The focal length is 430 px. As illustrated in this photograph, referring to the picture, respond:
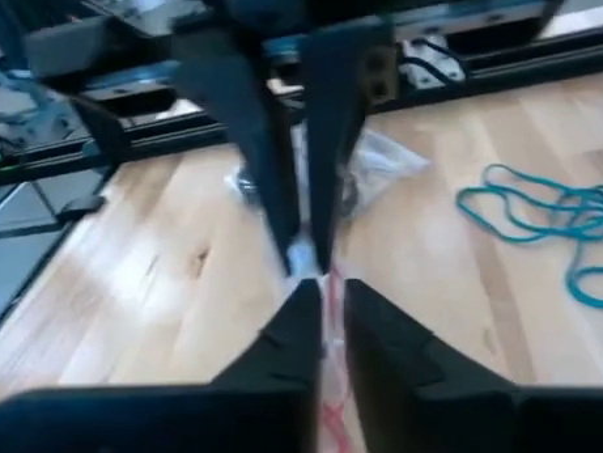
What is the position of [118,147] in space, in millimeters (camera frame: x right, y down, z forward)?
(-244, -106, 563)

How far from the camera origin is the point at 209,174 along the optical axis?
49.0 centimetres

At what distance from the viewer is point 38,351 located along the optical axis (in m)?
0.340

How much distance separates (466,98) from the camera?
47.2cm

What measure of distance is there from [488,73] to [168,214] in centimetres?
37.9

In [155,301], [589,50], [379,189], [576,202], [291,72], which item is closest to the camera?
[291,72]

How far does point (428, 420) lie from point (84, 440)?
0.042 meters

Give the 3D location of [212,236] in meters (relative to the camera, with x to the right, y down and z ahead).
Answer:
(-0.083, 0.009, 0.398)

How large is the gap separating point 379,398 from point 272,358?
0.025 metres

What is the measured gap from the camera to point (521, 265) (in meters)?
0.284

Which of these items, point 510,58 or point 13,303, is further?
point 510,58

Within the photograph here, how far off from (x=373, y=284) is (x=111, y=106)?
20.2cm

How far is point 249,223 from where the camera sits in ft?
1.310

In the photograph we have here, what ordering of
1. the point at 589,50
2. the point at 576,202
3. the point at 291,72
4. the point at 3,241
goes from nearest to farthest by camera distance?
the point at 291,72
the point at 576,202
the point at 589,50
the point at 3,241

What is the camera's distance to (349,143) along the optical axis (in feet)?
0.480

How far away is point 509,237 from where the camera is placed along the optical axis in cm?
30.4

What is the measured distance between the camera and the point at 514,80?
46.0 cm

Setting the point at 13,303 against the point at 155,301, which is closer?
the point at 155,301

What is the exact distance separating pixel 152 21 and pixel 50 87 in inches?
1.81

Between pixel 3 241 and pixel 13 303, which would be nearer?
pixel 13 303

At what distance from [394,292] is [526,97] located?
291mm

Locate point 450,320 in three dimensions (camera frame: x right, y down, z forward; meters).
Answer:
(0.094, 0.059, 0.266)

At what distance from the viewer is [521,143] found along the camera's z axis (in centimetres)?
38.6
